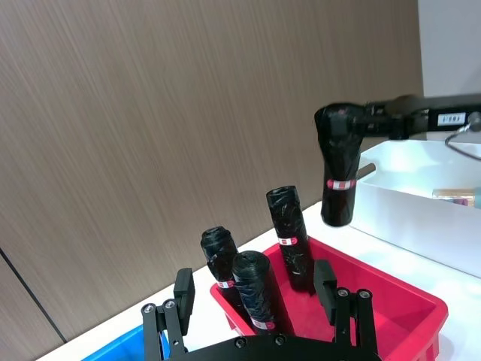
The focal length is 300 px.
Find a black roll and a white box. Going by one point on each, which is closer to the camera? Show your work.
Black roll: at (256, 282), depth ≈ 29.1 cm
White box: at (396, 210), depth ≈ 45.4 cm
Depths: 29.1 < 45.4
Closer: black roll
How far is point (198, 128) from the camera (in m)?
0.55
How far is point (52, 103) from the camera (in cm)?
44.5
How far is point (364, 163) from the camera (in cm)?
60.2
